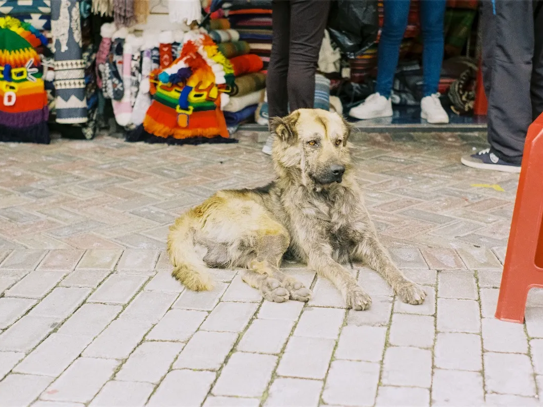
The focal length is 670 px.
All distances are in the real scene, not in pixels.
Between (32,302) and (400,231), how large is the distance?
2112 mm

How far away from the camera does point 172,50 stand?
20.7 ft

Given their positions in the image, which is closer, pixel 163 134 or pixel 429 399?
pixel 429 399

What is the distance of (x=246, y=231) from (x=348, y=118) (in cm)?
395

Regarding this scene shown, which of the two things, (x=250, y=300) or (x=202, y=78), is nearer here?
(x=250, y=300)

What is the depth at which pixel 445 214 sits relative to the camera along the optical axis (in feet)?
14.2

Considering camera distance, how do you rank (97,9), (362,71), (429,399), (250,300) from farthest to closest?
(362,71), (97,9), (250,300), (429,399)

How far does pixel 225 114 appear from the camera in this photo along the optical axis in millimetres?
6768

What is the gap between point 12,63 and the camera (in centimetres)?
619

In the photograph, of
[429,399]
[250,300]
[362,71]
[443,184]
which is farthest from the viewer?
[362,71]

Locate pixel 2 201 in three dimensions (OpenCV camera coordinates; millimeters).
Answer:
(-1864, -16, 4656)

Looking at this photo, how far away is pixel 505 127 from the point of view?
524 centimetres

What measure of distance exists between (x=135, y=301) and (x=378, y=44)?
4.92 meters

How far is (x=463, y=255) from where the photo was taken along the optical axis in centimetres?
359

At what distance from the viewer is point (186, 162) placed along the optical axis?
5.76 meters

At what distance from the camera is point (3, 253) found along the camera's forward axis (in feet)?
12.1

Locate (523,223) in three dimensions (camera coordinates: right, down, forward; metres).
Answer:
(1.02, 0.08, 2.69)

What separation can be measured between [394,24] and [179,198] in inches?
128

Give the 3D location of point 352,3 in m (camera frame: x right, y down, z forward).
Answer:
(0.72, -1.77, 5.90)

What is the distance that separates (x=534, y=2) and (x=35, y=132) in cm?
457

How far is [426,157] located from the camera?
5835 millimetres

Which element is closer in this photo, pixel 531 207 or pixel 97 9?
pixel 531 207

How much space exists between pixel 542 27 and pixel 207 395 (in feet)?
13.8
